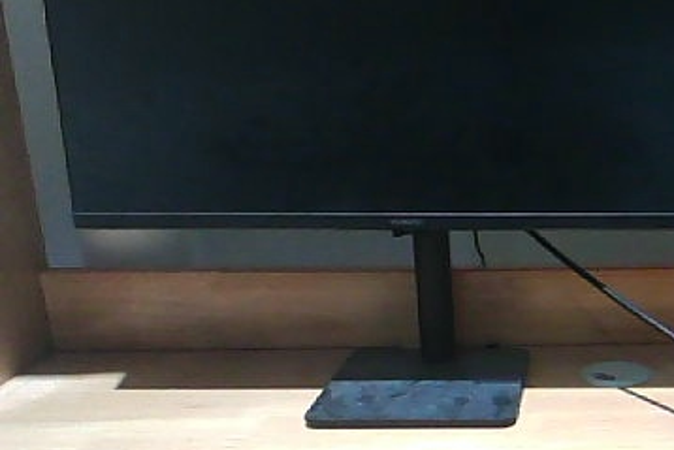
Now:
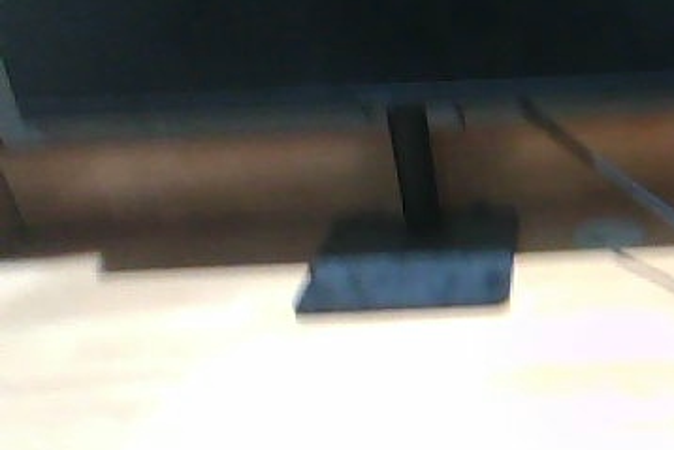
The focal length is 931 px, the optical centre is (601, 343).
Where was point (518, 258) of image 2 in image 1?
[528, 391]
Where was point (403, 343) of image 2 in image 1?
out of view
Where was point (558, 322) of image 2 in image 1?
[564, 441]
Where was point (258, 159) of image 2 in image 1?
[288, 293]
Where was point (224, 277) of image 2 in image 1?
[242, 395]
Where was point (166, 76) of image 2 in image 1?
[216, 196]
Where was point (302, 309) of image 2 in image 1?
[313, 420]
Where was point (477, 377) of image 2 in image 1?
out of view
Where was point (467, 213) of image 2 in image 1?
[481, 351]
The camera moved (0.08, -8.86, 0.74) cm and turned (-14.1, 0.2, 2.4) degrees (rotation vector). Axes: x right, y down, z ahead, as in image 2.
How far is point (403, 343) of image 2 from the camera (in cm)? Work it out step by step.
Same point in image 1: out of view, so can't triangulate
Depth: about 71.7 cm
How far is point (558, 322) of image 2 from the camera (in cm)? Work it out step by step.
Same point in image 1: (564, 441)
Lens distortion: small
Without the rotation = (564, 441) rotated by (14.1, -0.2, -2.4) degrees = (560, 212)
Shift in y = 212 - 322 = -110 px
Pixels from centre = 212 - 343 = -131 px
Depth = (focal length * move down - pixels from centre * move ahead) / shift = (931 * (-8.86) - (-131) * 0.74) / (-110) = (-8248.66 - (-96.94)) / (-110) = -8151.72 / (-110) = 74.1 cm
